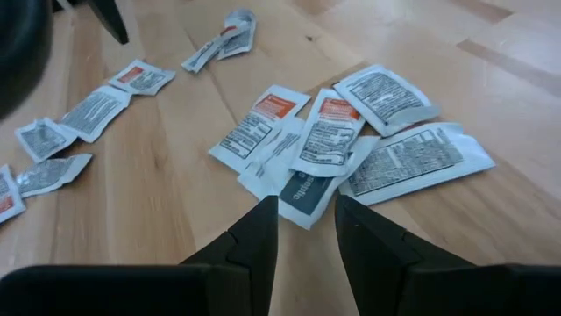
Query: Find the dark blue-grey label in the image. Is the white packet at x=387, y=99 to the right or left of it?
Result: Right.
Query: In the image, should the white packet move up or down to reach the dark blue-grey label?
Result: Down.
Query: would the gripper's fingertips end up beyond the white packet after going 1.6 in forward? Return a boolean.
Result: False
